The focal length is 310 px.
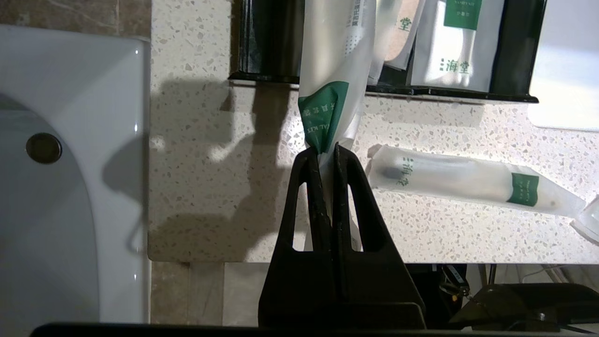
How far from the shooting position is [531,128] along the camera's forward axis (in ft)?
0.880

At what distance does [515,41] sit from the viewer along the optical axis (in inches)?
9.31

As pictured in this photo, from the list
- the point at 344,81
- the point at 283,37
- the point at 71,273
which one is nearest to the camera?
the point at 344,81

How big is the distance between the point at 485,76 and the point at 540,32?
0.177 ft

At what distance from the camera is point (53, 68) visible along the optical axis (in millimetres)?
418

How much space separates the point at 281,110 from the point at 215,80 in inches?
2.12

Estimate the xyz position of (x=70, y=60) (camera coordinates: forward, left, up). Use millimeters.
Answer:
(419, 309, 154)

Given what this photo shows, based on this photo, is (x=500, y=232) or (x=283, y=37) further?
(x=500, y=232)

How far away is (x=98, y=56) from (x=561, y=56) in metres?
0.532

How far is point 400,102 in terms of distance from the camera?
0.251 m

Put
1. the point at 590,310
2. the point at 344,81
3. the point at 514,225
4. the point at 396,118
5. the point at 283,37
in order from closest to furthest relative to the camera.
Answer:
the point at 344,81
the point at 283,37
the point at 396,118
the point at 514,225
the point at 590,310

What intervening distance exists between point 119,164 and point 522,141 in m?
0.499

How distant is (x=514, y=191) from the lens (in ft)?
0.860

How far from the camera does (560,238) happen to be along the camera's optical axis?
0.289 m

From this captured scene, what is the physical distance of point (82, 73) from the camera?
42.3 cm

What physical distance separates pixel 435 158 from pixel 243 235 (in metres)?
0.171

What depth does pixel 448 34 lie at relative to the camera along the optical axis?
226 millimetres

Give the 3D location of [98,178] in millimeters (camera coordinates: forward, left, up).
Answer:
(454, 294, -9)

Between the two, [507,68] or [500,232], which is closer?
[507,68]

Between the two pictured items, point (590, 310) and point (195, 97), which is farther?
point (590, 310)

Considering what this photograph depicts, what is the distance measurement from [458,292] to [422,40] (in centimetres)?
46.6

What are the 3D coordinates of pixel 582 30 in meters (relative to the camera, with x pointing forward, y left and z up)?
(0.259, -0.245, 0.121)

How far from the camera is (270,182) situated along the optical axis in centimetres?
24.7
